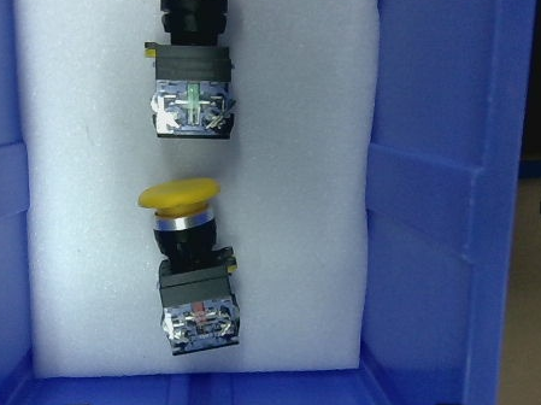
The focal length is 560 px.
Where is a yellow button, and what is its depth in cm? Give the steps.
Position in the image: (181, 198)
Opposite edges: (139, 204), (217, 193)
Size in pixels = sqrt((217 - 139)^2 + (204 - 193)^2) = 79 px
Physical size: about 3.6 cm
Distance = focal length * physical size / size in pixels = 560 * 3.6 / 79 = 25.5 cm
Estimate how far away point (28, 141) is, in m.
0.273
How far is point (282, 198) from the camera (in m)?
0.283
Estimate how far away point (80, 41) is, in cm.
26.6
